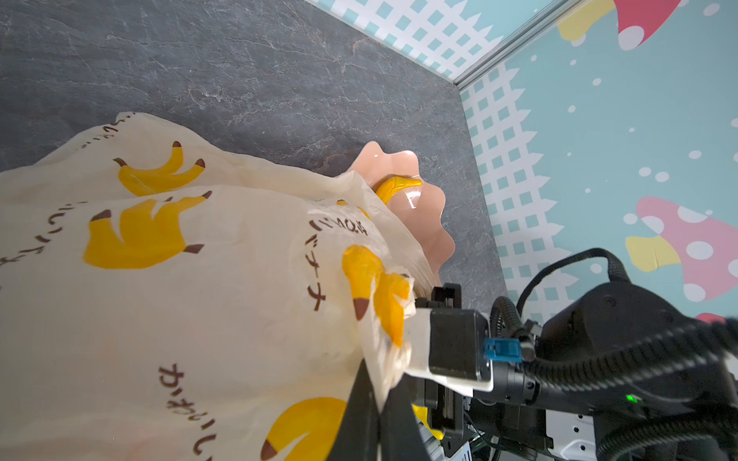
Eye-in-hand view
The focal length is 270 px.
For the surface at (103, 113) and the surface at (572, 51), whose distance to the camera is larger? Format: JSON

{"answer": "surface at (572, 51)"}

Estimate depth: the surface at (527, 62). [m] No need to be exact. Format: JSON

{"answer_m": 0.69}

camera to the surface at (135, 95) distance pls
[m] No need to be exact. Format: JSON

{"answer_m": 0.30}

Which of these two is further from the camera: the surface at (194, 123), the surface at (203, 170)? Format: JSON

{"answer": "surface at (194, 123)"}

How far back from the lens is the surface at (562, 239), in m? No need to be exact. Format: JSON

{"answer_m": 0.64}

